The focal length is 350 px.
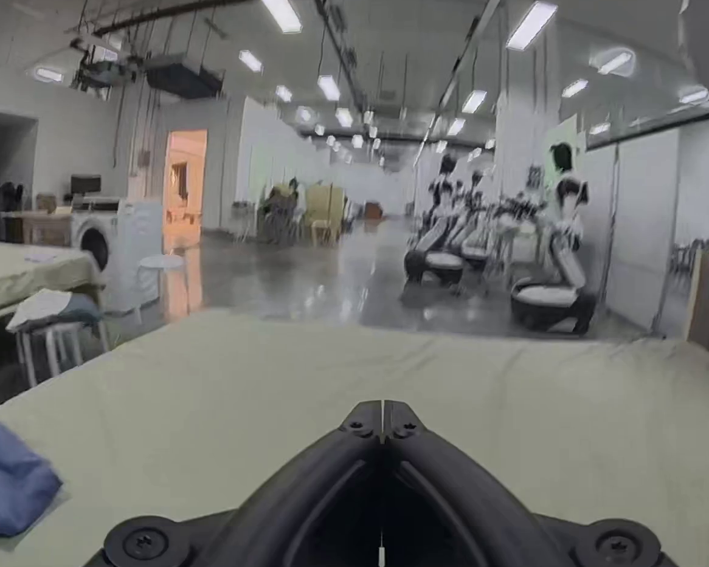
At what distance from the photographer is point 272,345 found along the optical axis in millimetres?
987

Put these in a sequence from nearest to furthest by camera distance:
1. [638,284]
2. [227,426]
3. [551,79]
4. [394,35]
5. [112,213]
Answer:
[227,426]
[112,213]
[638,284]
[551,79]
[394,35]

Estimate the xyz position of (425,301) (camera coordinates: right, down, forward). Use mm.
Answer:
(743, 189, 3553)

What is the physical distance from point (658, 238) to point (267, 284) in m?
4.057

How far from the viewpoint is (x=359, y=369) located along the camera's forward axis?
0.872 meters

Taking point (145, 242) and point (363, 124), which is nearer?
point (145, 242)

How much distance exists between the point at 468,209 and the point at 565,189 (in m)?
1.650

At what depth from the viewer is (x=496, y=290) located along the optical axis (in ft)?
13.186

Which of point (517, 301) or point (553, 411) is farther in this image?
point (517, 301)

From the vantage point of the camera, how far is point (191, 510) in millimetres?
377

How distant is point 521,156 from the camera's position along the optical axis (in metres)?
5.613

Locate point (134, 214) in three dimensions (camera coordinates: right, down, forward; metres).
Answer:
(-1.691, -0.485, 2.271)

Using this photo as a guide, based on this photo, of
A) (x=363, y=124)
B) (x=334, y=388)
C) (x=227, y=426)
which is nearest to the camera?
(x=227, y=426)

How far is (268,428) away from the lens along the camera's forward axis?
60.1 cm

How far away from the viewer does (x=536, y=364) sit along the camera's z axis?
90.8 cm

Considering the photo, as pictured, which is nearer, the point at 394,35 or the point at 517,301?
the point at 517,301

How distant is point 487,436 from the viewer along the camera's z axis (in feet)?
1.937

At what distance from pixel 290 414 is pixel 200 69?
7.410 m

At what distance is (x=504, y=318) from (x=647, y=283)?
1412 millimetres

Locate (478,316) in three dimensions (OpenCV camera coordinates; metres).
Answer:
(1.125, 0.319, 3.018)

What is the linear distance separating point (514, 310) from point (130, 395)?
282.7 centimetres

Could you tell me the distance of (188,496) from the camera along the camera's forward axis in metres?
0.403

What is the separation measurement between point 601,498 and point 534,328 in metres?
2.449
